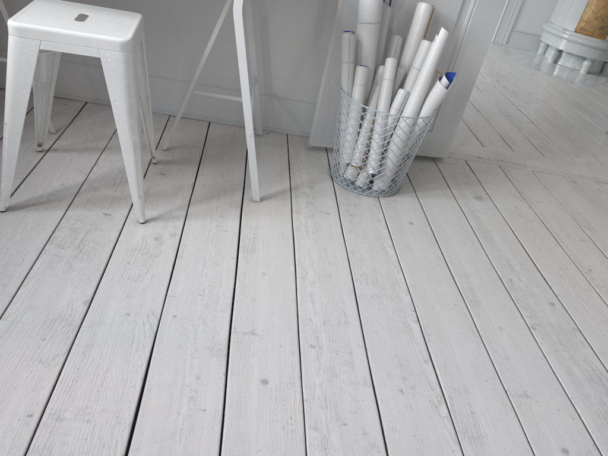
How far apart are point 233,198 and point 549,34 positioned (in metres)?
4.32

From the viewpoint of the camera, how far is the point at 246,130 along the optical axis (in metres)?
1.69

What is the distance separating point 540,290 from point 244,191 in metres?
1.05

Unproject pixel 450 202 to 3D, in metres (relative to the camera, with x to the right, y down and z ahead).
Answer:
(0.59, -0.10, 2.13)

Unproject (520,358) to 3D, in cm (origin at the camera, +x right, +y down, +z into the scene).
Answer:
(59, 36, 143)

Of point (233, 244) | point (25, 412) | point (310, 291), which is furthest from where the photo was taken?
point (233, 244)

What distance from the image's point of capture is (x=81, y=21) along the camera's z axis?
1.59m

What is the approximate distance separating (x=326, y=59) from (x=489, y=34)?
678 mm

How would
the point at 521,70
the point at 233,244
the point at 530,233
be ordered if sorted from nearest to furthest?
the point at 233,244 < the point at 530,233 < the point at 521,70

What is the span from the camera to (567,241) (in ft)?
6.71

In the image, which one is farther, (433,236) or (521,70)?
(521,70)

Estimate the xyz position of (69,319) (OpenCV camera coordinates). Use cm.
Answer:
(-55, 22, 124)

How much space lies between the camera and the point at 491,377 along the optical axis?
134 centimetres

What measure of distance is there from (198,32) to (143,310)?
1292 mm

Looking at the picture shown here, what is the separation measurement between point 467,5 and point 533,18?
11.9 feet

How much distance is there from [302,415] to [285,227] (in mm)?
730

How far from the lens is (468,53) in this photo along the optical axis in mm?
2169

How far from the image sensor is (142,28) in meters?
1.57

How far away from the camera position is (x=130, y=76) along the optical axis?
55.3 inches

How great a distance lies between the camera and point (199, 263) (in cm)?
150

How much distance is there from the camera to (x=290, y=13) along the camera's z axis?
2111mm

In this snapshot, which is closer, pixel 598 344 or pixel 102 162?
pixel 598 344

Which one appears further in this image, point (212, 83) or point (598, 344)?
point (212, 83)
